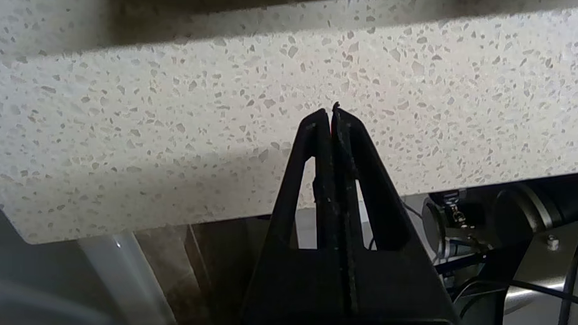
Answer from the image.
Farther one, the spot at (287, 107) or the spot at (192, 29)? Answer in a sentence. Seen from the camera, of the spot at (287, 107) and the spot at (192, 29) the further one is the spot at (287, 107).
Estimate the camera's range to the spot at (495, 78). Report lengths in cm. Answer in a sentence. The spot at (495, 78) lies at roughly 19.4 centimetres from the camera.
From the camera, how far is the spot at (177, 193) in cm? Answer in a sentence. The image puts the spot at (177, 193) at a depth of 22.2 centimetres.
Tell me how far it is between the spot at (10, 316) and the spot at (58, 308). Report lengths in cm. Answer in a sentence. A straight line from the spot at (10, 316) to the spot at (58, 308) would be 14.7 centimetres long.
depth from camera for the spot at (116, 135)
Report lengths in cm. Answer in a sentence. Looking through the camera, the spot at (116, 135) is about 19.7 centimetres away.
